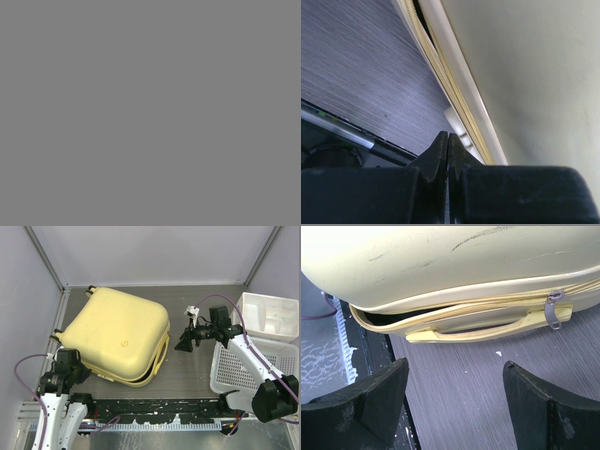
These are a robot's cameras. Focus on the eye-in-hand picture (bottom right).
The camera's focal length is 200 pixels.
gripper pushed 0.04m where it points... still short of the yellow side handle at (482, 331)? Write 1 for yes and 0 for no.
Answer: 1
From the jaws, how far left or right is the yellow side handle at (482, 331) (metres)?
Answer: Something like 0.033m to the right.
